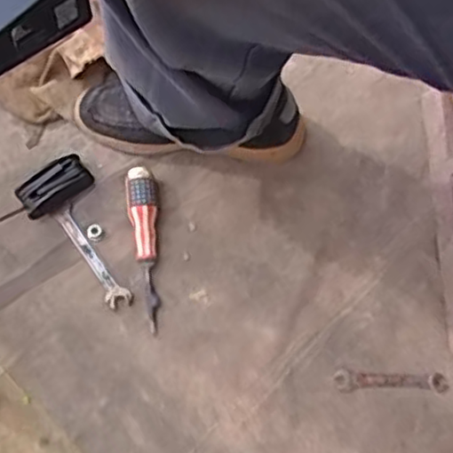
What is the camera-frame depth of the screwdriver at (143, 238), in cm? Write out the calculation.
Opposite edges: (141, 165), (151, 332)
Physical span parallel to the image plane ≈ 19.0 cm
Span in the image = √((151 − 141)² + (332 − 165)²) = 167 px
Focal length ≈ 670 px
Depth = focal length × physical span / span in the image = 670 × 19.0 / 167 = 76.2 cm
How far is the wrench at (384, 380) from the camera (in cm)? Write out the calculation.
Opposite edges: (332, 379), (447, 381)
Physical span parallel to the image plane ≈ 12.7 cm
Span in the image = √((447 − 332)² + (381 − 379)²) = 115 px
Depth = focal length × physical span / span in the image = 670 × 12.7 / 115 = 74.0 cm
